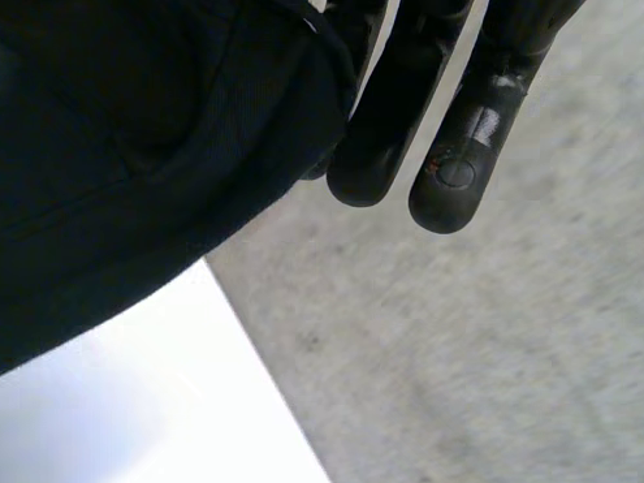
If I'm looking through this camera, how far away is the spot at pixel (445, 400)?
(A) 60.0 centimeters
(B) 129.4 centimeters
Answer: A
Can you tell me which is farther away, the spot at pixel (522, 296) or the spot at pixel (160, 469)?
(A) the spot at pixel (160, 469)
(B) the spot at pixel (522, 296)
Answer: B
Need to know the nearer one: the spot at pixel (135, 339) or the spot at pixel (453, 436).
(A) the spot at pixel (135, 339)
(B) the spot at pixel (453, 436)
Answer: A
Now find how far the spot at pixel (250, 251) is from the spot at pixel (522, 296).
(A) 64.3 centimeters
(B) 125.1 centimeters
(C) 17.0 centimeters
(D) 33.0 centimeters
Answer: D
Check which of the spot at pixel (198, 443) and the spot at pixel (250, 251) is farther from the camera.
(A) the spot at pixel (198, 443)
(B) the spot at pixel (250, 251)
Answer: B
